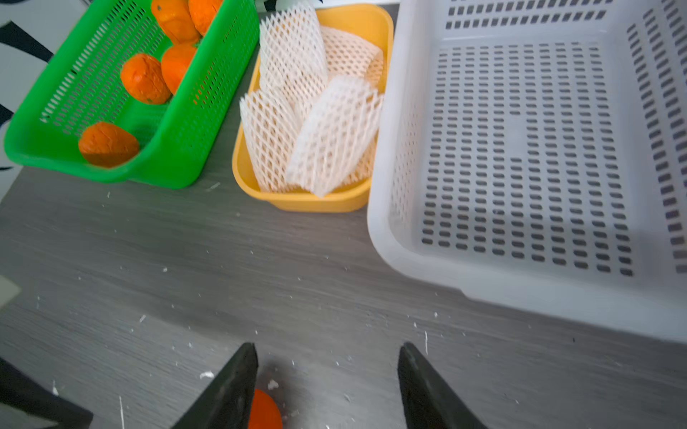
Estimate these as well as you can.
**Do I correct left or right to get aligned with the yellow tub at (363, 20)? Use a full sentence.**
With respect to the fingers, the yellow tub at (363, 20) is located on the right.

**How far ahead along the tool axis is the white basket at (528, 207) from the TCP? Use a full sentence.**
Moving straight along its axis, the tool tip reaches the level of the white basket at (528, 207) after 15.3 cm.

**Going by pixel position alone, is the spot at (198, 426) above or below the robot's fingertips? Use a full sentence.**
The spot at (198, 426) appears below the robot's fingertips in the photo.

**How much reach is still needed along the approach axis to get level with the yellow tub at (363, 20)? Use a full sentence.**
Along the tool axis, the yellow tub at (363, 20) sits beyond the tool tip by 30.6 cm.

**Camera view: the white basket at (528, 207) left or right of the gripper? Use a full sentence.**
For alignment with the white basket at (528, 207), the direction of travel is right.

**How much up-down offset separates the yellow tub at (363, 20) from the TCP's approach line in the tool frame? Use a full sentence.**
The up/down offset of the yellow tub at (363, 20) from the tool axis, in the end effector's frame, is 15.8 cm up.

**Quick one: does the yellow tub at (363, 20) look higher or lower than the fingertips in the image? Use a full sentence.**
The yellow tub at (363, 20) is higher in the image.

